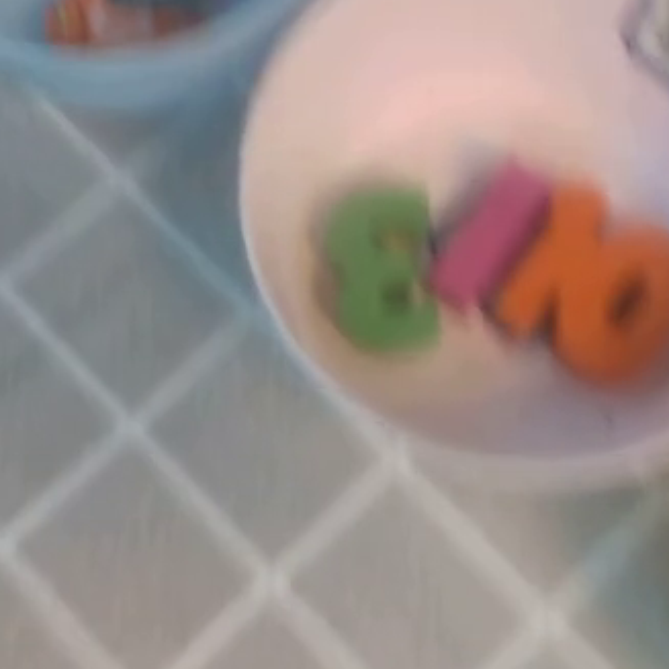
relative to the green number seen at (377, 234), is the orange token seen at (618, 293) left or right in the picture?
right

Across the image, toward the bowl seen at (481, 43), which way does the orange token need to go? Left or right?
left

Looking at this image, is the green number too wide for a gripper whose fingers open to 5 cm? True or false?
false

